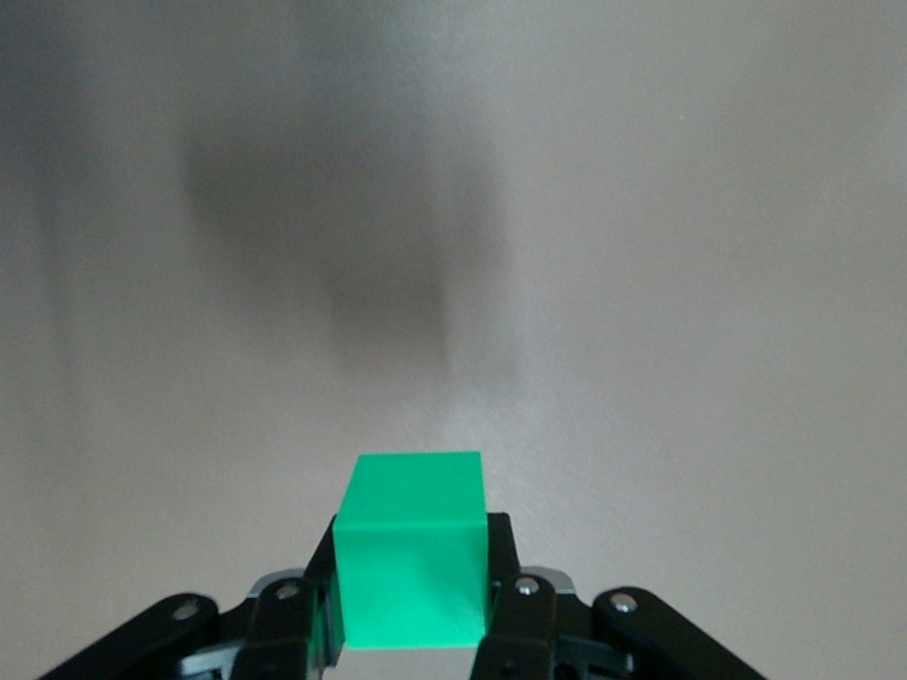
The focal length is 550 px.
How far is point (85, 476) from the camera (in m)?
0.26
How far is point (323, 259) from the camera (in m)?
0.26
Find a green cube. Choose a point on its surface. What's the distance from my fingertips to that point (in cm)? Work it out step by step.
Where the fingertips would meet: at (420, 541), depth ≈ 16.4 cm
Green cube: at (414, 548), depth ≈ 12.5 cm
Ahead = object depth − fingertip depth = 12.5 − 16.4 = -3.9 cm
Right of the fingertips ≈ 0.1 cm
Down from the fingertips ≈ -1.2 cm
Total distance = √(ahead² + right² + down²) = √((-3.9)² + 0.1² + (-1.2)²) = 4.1 cm
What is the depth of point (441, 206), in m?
0.26
